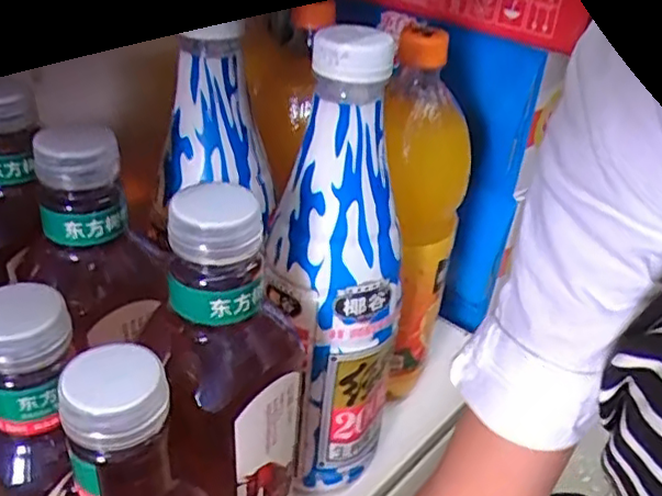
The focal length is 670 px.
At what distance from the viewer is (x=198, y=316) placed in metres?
0.296

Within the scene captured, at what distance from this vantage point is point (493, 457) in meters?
0.308

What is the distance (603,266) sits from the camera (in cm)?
25.4

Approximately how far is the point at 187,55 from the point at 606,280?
25.3 cm

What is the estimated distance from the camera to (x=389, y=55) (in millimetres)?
327

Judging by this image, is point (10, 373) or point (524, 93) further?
point (524, 93)

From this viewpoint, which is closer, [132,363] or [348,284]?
[132,363]

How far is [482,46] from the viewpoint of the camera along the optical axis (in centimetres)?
50.9

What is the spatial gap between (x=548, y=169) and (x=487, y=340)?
3.19 inches

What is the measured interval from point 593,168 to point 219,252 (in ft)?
0.499

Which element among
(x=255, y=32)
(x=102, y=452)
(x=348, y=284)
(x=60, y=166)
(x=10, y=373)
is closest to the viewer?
(x=102, y=452)

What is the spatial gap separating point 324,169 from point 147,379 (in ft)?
0.470

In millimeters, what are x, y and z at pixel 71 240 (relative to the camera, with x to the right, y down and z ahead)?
(-132, -4, 342)

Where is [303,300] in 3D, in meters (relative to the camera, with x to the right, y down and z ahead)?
(-0.015, 0.029, 0.367)

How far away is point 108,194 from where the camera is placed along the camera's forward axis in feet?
1.104

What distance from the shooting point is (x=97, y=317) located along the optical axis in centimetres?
34.5

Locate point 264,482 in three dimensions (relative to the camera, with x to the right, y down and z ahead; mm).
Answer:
(-35, 121, 347)

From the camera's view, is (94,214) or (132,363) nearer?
(132,363)

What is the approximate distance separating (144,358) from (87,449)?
0.129 ft

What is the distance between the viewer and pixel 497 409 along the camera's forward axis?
289 mm

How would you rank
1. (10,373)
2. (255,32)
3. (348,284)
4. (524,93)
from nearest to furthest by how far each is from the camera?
(10,373)
(348,284)
(255,32)
(524,93)

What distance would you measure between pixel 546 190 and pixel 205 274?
0.480ft

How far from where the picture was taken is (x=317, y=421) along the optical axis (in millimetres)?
417
